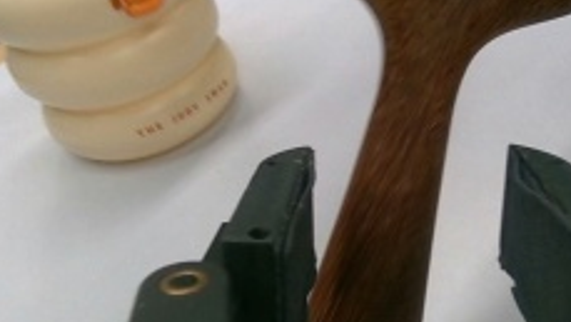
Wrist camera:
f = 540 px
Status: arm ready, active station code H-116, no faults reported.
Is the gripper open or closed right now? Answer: The gripper is open, with a clear gap between its two fingers.
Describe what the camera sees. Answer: Two dark gripper fingers are in the foreground, with a long brown wooden-looking piece between them that widens toward the top. A cream-colored object with rounded, stacked rings and small lettering sits at the upper left. Everything rests on a plain white surface.
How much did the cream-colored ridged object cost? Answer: I can't tell its price from the photo.
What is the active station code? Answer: The active station code is H-116.
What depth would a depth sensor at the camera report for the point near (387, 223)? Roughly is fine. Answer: around 4 in
